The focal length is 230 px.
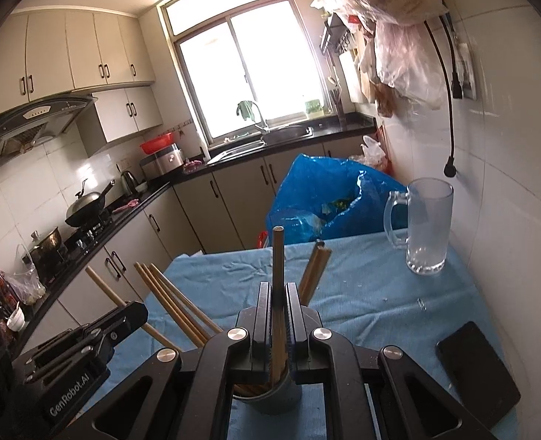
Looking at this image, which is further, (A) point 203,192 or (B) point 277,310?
(A) point 203,192

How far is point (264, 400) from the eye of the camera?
17.0 centimetres

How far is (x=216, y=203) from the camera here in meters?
1.587

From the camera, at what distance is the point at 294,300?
10.0 cm

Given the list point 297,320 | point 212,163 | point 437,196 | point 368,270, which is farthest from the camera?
point 212,163

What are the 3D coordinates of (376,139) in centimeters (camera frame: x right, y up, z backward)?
(61.6, 47.2, -116.6)

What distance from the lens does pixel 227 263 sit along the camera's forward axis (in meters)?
0.535

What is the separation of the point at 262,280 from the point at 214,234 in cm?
135.8

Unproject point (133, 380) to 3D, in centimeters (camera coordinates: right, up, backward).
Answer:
(-4.1, -4.7, -4.6)

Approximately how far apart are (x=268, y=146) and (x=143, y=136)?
1450 millimetres

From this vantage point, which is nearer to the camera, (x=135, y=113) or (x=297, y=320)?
(x=297, y=320)

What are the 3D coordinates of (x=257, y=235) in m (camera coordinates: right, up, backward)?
(-0.095, -0.111, -1.668)

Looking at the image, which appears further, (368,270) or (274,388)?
(368,270)

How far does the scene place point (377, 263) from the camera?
392mm

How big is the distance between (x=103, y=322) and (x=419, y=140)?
2.862 feet

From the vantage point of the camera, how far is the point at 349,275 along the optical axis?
0.391 m

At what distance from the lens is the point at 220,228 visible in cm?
170.2

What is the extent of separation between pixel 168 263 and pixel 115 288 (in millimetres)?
478

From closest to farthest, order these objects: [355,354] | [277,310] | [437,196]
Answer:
[355,354]
[277,310]
[437,196]

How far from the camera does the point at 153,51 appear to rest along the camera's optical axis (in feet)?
4.905

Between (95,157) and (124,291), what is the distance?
116.5 centimetres

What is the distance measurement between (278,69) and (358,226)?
5.525 feet

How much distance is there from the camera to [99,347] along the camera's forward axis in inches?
3.29
